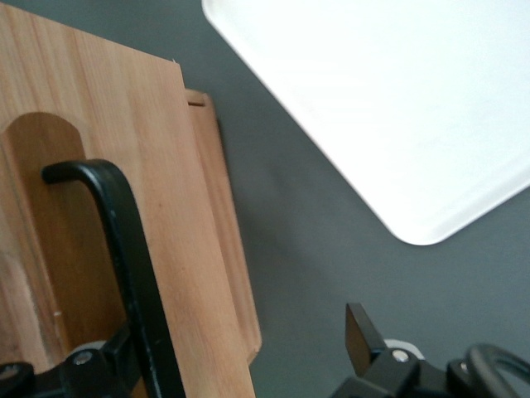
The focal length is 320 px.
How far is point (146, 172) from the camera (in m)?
0.176
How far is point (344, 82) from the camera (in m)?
0.331
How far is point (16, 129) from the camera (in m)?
0.120
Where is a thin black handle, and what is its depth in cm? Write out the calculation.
Pixel: (105, 182)
Edges: (76, 161), (179, 372)
Size in the image = sqrt((179 - 76)^2 + (372 - 161)^2) = 235 px
Physical size ≈ 8.8 cm
Depth = focal length * physical size / size in the image = 320 * 8.8 / 235 = 12.0 cm
